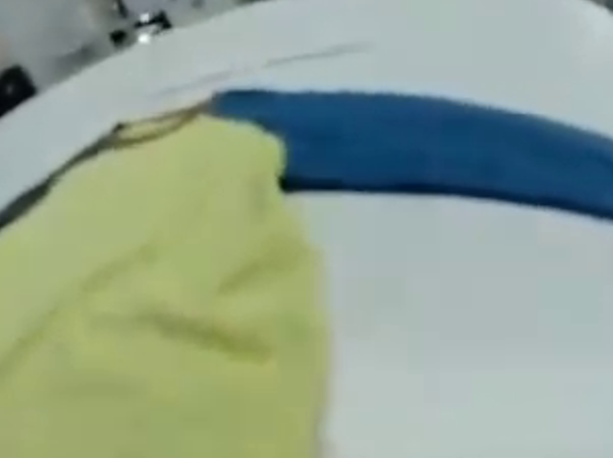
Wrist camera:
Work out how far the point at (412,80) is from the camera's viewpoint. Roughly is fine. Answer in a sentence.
The point at (412,80) sits about 36 centimetres away.
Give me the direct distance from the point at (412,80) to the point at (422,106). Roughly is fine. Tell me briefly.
Around 7 centimetres.
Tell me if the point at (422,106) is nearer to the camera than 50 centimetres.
Yes.
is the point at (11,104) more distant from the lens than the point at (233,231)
Yes.
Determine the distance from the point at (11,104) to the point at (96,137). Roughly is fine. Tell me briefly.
Somewhere around 242 centimetres.
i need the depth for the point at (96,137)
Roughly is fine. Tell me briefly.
Close to 50 centimetres.
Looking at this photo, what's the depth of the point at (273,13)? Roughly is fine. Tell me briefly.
79 centimetres, roughly.
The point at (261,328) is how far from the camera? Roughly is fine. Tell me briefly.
About 18 centimetres.
